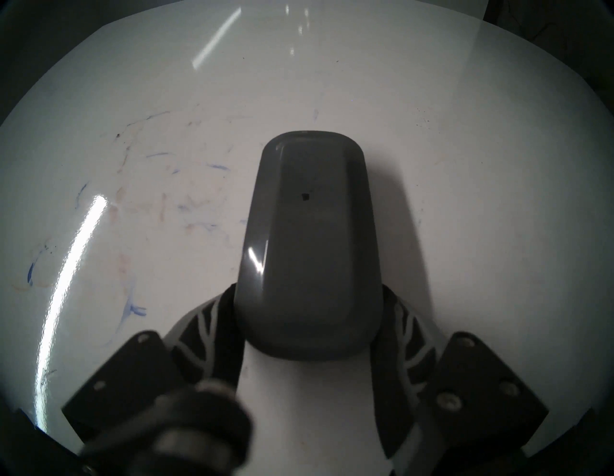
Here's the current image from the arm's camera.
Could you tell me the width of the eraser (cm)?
6.0 cm

